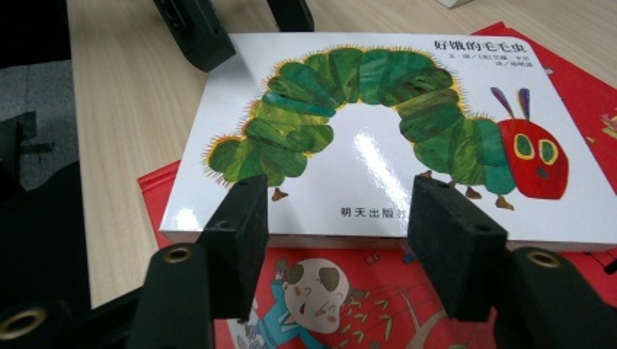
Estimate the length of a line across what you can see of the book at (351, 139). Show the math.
True size ≈ 17.9 cm
Edge pixels: (189, 138), (583, 142)
Size in pixels = √((583 − 189)² + (142 − 138)²) = 394 px
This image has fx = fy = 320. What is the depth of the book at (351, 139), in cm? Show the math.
Distance = focal length × true size ÷ size in pixels = 320 × 17.9 ÷ 394 = 14.5 cm
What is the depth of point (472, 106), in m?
0.154
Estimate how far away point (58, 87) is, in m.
1.263
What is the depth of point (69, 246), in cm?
22.6
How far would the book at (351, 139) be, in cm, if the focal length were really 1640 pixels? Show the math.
Distance = focal length × true size ÷ size in pixels = 1640 × 17.9 ÷ 394 = 74.5 cm
